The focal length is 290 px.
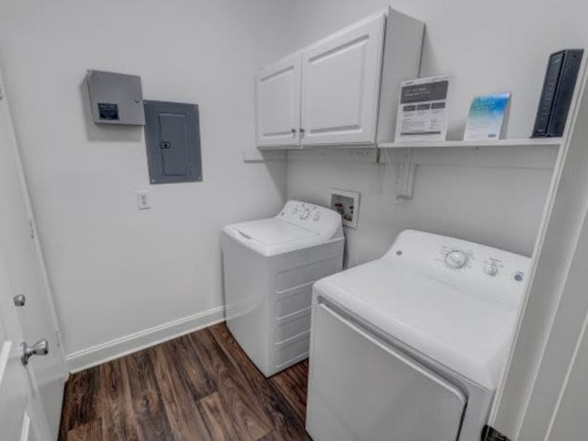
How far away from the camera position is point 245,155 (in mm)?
2212

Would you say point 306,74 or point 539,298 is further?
point 306,74

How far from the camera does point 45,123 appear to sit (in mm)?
1531

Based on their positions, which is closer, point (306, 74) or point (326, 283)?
point (326, 283)

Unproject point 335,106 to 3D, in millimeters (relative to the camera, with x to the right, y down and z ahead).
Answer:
(220, -597, 1509)

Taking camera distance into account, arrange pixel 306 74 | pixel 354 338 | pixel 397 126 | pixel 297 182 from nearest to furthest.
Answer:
pixel 354 338, pixel 397 126, pixel 306 74, pixel 297 182

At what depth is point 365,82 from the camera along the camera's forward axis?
4.43 feet

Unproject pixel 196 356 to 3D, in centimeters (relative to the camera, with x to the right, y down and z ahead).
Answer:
(-69, 96, 203)

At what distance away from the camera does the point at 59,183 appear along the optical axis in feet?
5.32

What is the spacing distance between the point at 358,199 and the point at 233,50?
1362mm

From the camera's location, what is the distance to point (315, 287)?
48.1 inches

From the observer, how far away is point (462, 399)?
0.78 metres

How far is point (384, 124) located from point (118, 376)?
2.20m

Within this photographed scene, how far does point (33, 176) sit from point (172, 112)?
2.72 ft

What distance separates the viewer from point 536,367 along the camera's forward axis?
0.42m

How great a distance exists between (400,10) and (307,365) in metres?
2.19

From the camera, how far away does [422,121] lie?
1248 mm

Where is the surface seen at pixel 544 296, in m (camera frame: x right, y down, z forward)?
(0.35, 0.11, 0.40)

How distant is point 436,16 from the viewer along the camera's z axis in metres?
1.35

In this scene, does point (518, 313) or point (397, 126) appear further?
point (397, 126)

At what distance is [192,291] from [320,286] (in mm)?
1393

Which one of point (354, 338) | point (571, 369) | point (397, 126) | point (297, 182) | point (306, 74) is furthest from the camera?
point (297, 182)

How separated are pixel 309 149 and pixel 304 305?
45.0 inches
